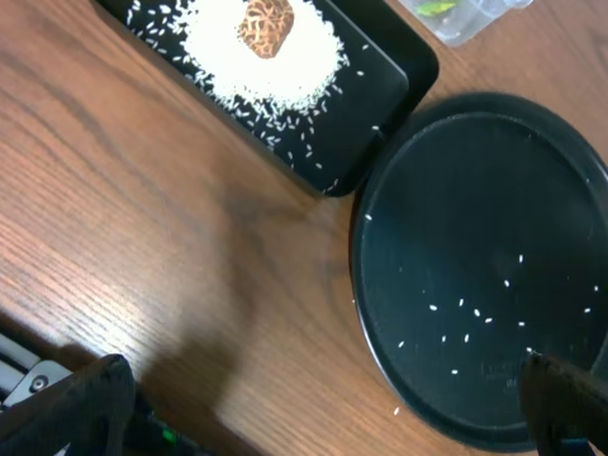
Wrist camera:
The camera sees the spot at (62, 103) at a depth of 33.0cm.
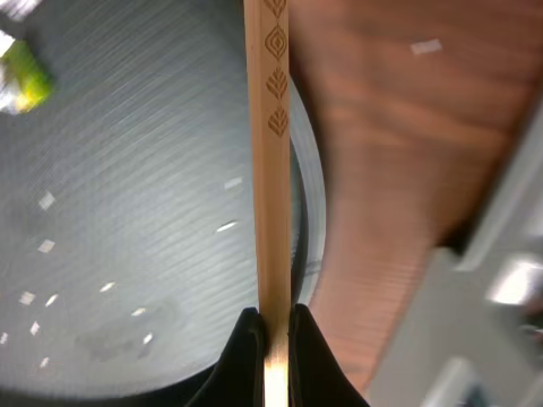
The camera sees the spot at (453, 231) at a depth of 23.3cm.
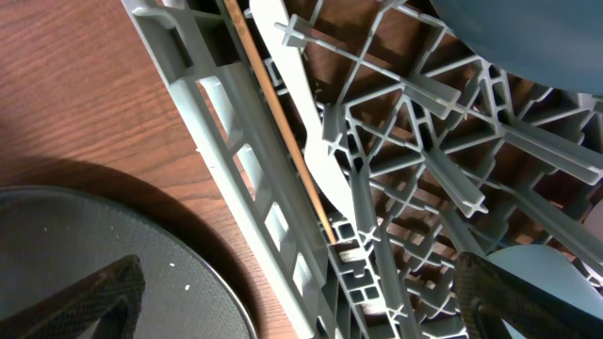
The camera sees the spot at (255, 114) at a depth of 19.5cm.
